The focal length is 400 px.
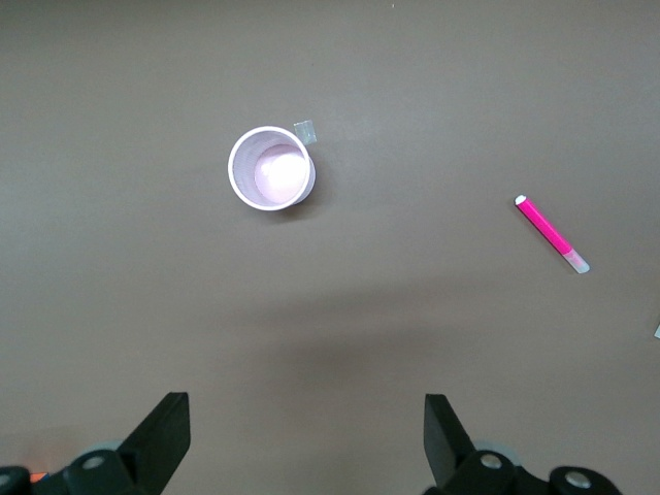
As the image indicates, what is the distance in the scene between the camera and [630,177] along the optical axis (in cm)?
50.8

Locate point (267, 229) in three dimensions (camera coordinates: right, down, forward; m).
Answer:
(-0.088, -0.030, 0.535)

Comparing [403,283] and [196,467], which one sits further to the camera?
[196,467]

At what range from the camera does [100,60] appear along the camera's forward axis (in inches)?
20.40

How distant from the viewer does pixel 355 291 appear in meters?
0.539

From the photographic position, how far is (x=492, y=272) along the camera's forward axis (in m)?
0.529

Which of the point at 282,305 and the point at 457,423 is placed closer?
the point at 457,423

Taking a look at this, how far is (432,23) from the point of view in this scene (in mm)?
497

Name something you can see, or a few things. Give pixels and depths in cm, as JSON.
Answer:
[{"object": "pink cup", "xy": [271, 169], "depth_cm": 52.3}, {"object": "pink marker", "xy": [552, 234], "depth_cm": 51.1}]

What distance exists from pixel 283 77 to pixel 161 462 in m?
0.483

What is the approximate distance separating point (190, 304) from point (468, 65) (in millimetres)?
483

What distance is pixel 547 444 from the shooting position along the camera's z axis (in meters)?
0.552

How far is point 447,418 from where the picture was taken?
0.421 feet

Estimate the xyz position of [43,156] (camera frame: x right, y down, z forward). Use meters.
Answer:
(-0.391, -0.130, 0.535)

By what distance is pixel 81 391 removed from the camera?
572 mm

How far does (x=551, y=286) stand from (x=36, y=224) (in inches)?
27.72

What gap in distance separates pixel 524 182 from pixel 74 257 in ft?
2.016

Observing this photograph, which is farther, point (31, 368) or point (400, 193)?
point (31, 368)
